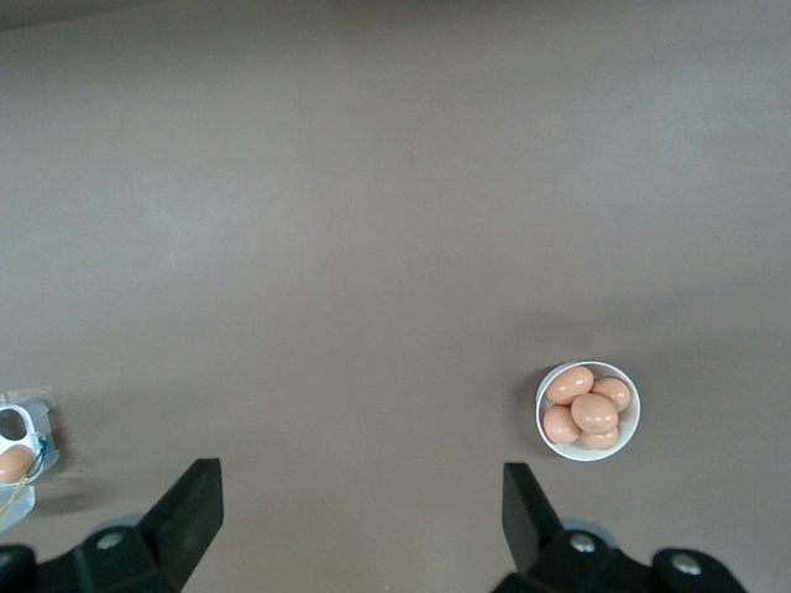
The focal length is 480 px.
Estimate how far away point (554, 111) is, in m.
0.545
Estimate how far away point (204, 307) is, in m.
0.585
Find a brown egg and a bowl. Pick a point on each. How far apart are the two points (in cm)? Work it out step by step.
Brown egg: pixel (575, 382), depth: about 54.3 cm
Bowl: pixel (577, 451), depth: about 55.0 cm
Difference across the image: about 8.1 cm
Depth difference = 55.0 - 54.3 = 0.7 cm
Distance = sqrt(difference across the image^2 + depth difference^2) = sqrt(8.1^2 + 0.7^2) = 8.1 cm
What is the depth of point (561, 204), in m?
0.558
